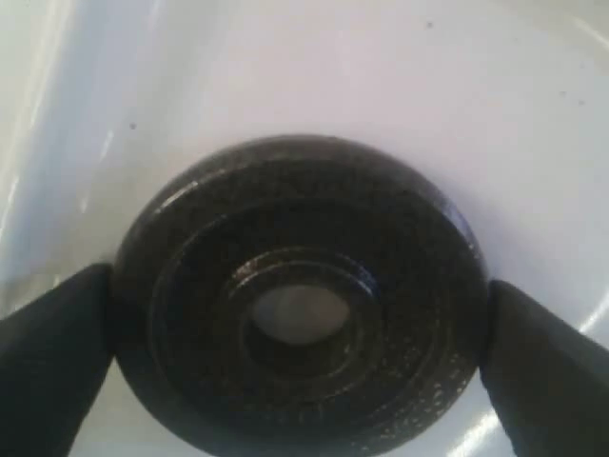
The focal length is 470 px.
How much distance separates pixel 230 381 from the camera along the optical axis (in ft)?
0.325

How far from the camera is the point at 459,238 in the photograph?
0.094 m

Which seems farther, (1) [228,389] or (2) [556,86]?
(2) [556,86]

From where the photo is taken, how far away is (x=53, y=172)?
0.107 m

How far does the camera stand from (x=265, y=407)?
0.071 metres

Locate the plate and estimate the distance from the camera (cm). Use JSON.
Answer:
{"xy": [314, 214], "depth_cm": 9.1}

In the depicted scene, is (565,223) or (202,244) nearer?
(202,244)

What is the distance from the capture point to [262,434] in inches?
2.48

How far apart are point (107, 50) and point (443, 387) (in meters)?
0.100

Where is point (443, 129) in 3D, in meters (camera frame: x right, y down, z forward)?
(0.032, -0.018, 0.106)

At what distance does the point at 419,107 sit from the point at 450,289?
0.040 metres

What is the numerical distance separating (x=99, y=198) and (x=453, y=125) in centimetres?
8.3

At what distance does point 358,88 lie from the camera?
10.3 cm

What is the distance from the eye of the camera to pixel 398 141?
0.351 ft

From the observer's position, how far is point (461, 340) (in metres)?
0.098

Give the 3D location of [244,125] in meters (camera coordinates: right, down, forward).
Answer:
(-0.013, -0.018, 0.104)

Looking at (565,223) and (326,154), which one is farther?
(565,223)

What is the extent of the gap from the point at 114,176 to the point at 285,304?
0.049 metres
